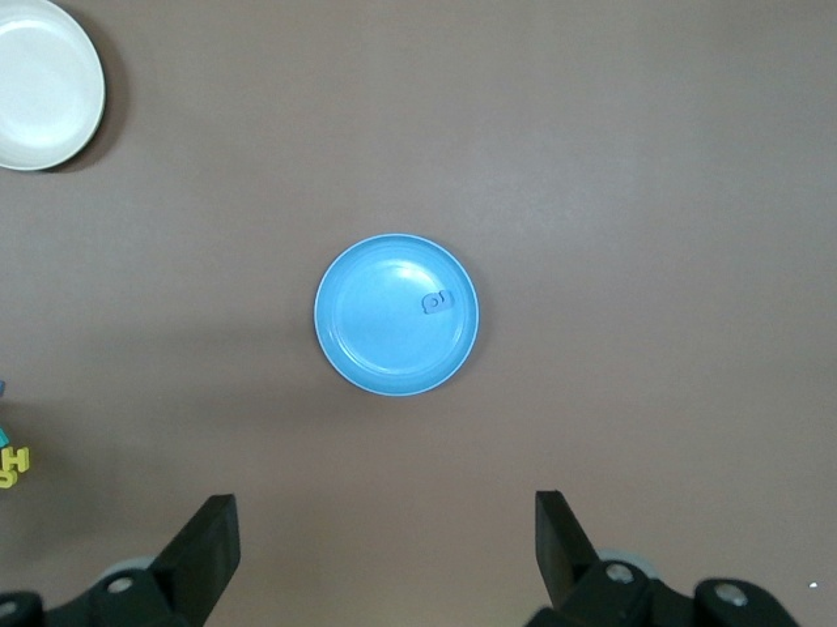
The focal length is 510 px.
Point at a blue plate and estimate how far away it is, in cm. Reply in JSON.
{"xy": [379, 328], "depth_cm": 62.8}
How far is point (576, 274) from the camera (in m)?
0.622
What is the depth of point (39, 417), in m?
0.658
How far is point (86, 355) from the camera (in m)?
0.647
